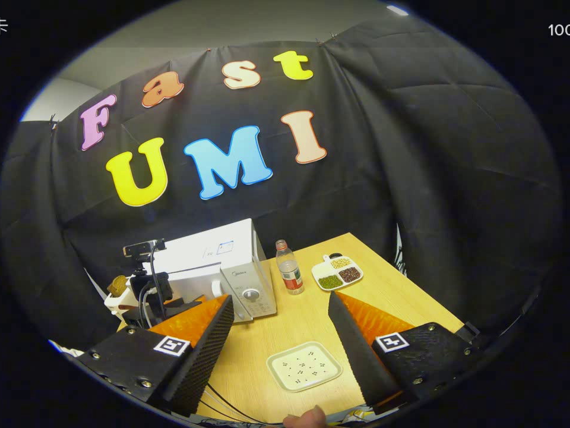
<question>Does the spot at (301, 330) lie farther from the camera than the spot at (203, 115)?</question>
<answer>No</answer>
<question>Does the spot at (301, 234) lie farther from the camera than the spot at (259, 348)?</question>
<answer>Yes</answer>
<question>For this image, determine the depth of the spot at (328, 201). Use centimetres.</question>
<answer>88.5 centimeters</answer>
<question>Quick check: how far is the spot at (361, 181) from the spot at (301, 234)? Use centimetres.</question>
<answer>42.5 centimeters</answer>
<question>The spot at (205, 213) — depth? Use centimetres.</question>
<answer>77.3 centimeters</answer>
<question>What distance is the spot at (361, 181) from the camera at? Use centimetres.</question>
<answer>88.8 centimeters</answer>
